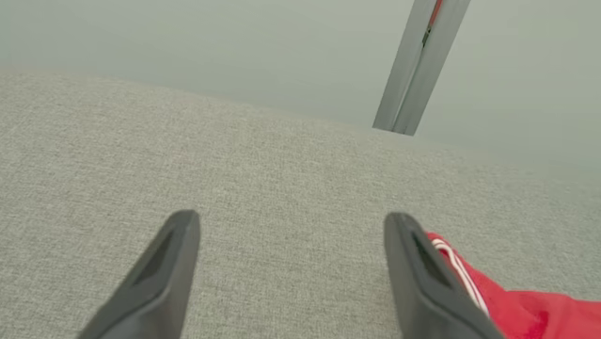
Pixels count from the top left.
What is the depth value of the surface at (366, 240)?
About 28.8 cm.

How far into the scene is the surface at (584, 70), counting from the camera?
About 73.4 cm.

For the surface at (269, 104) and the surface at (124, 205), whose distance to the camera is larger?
The surface at (269, 104).

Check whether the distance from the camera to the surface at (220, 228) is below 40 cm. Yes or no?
Yes.

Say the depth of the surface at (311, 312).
About 23.0 cm.

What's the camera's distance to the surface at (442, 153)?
About 44.6 cm.

